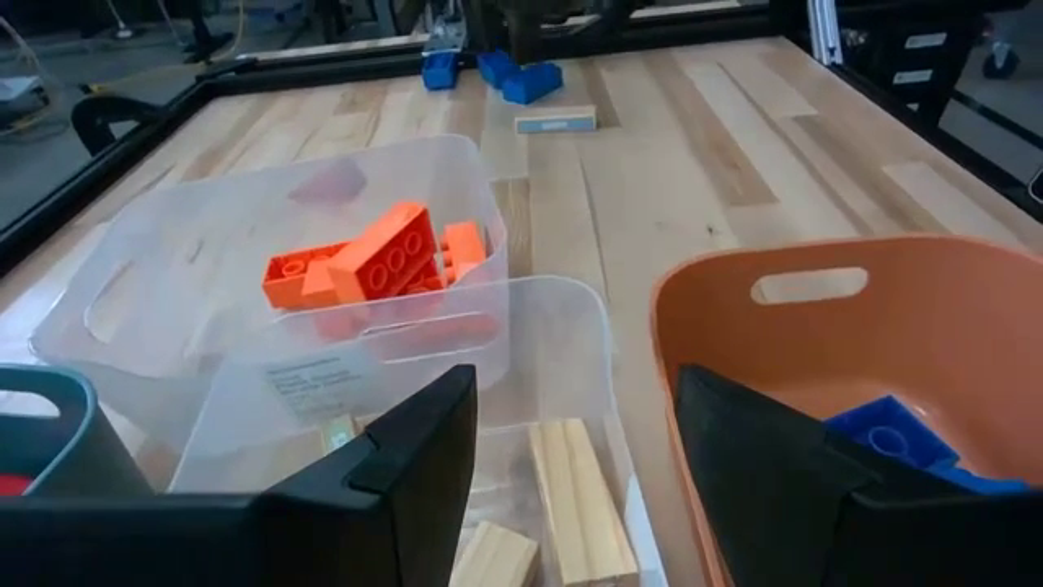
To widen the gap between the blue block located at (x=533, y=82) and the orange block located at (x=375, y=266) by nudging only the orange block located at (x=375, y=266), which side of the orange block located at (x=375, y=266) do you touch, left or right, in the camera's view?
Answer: right
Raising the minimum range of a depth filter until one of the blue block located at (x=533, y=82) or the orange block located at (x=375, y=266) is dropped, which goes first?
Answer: the orange block
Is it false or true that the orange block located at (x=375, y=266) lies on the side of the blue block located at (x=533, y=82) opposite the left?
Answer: false
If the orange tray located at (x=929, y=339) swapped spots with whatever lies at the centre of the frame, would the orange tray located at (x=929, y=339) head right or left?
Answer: left
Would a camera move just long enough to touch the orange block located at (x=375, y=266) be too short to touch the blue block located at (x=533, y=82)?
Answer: yes
